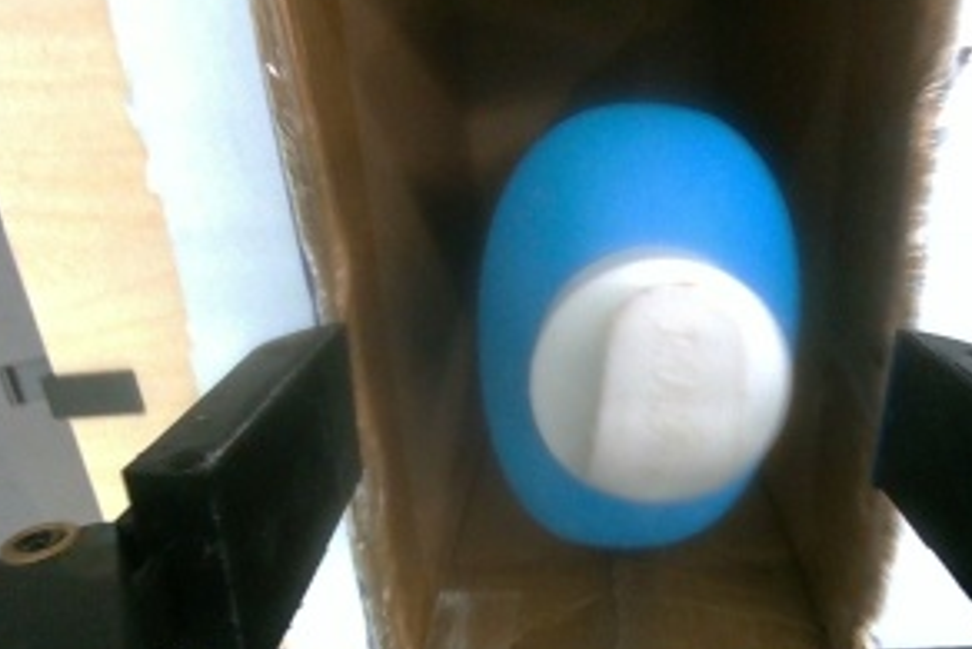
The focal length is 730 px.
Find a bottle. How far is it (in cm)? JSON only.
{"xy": [624, 198], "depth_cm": 10.3}
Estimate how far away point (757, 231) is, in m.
0.11
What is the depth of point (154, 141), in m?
0.28
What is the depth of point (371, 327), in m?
0.14
